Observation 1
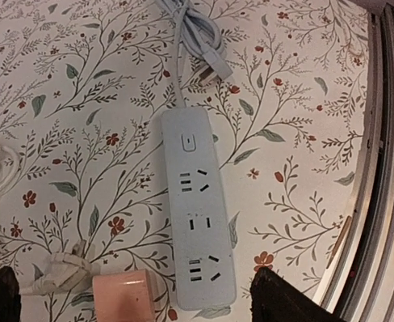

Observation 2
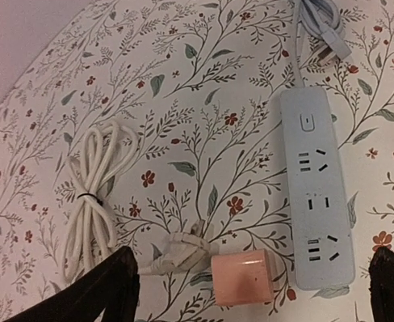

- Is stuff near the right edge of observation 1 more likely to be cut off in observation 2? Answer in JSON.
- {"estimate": "yes"}
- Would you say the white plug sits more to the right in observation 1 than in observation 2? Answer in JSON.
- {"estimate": "no"}
